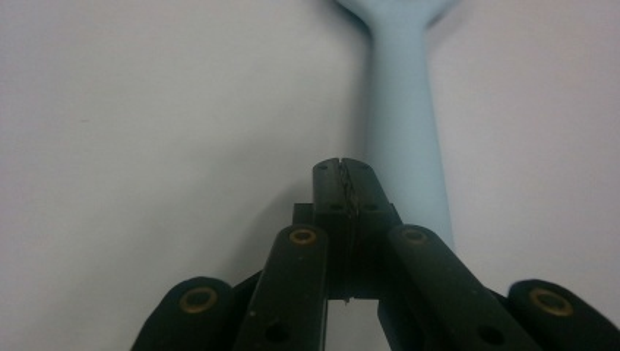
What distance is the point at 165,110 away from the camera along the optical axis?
14.3 centimetres

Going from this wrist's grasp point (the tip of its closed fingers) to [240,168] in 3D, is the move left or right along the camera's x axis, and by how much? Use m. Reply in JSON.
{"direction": "left", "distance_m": 0.039}

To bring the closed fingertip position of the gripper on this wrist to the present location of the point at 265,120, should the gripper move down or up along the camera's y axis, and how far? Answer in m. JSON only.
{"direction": "up", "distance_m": 0.032}

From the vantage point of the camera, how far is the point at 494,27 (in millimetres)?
149

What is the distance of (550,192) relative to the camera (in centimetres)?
12.5

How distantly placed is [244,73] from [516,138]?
122mm

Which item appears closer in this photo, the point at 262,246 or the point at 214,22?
the point at 262,246

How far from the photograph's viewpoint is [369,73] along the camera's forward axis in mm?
144

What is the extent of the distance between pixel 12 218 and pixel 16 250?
1.4 cm

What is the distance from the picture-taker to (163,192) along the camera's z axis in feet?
0.43

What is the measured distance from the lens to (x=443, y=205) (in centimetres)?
11.4

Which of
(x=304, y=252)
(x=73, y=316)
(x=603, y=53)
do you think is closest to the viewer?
(x=304, y=252)

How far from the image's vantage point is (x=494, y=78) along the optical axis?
0.462ft

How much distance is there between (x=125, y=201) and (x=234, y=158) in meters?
0.05

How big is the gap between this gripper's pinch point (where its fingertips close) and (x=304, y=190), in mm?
20

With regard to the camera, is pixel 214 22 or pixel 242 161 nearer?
pixel 242 161

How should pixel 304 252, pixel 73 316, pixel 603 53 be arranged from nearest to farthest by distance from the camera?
pixel 304 252 → pixel 73 316 → pixel 603 53

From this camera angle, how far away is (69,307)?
0.393 feet

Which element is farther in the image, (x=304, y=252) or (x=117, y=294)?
(x=117, y=294)

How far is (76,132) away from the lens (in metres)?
0.14

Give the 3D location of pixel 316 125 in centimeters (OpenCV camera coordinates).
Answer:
(0.3, -2.2, 13.8)

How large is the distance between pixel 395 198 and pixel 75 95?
0.498ft

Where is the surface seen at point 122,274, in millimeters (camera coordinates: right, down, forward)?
(-73, 38, 123)

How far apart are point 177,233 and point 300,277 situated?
0.275 feet

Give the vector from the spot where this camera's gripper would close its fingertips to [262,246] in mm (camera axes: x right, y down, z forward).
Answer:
(-28, 20, 10)

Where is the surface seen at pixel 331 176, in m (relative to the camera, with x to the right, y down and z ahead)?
(0.006, 0.000, 0.094)

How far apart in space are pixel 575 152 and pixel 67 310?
0.21 metres
